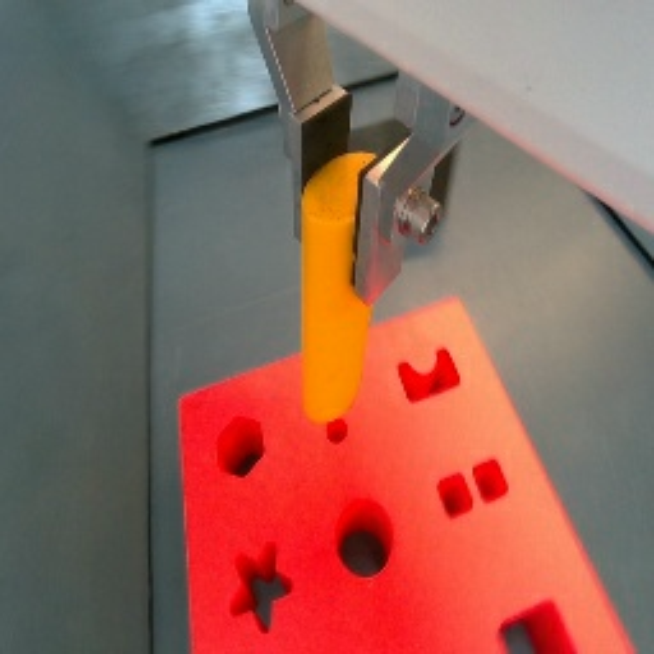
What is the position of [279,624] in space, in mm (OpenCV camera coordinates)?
(-23, 126, 226)

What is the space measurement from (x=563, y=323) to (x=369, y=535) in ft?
0.783

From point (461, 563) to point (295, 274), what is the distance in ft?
0.847

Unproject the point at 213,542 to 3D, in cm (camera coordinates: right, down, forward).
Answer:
(-6.6, 10.0, 24.9)

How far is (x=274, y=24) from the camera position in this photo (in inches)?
4.35

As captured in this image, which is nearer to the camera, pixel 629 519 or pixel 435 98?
pixel 435 98

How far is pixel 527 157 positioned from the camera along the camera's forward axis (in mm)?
480

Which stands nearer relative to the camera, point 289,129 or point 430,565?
point 289,129

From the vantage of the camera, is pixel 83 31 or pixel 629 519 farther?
pixel 83 31

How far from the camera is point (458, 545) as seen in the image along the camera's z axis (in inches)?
9.44

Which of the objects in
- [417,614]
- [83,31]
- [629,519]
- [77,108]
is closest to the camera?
[417,614]

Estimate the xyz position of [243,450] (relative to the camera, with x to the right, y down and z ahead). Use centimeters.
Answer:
(-5.8, 7.0, 30.8)

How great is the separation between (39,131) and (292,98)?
1.292ft

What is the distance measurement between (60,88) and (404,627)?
1.716 ft

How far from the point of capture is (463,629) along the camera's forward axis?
21.9 centimetres

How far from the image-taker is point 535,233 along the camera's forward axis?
0.422m

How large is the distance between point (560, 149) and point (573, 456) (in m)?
0.313

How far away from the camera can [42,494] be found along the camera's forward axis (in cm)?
25.7

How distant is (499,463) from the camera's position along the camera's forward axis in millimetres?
261

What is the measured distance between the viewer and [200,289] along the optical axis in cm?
41.4

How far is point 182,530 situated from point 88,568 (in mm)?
65

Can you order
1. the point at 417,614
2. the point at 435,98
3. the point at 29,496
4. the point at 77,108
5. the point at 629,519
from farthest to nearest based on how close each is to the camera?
the point at 77,108 > the point at 629,519 > the point at 29,496 > the point at 417,614 > the point at 435,98

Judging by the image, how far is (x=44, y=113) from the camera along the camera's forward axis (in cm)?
41.0
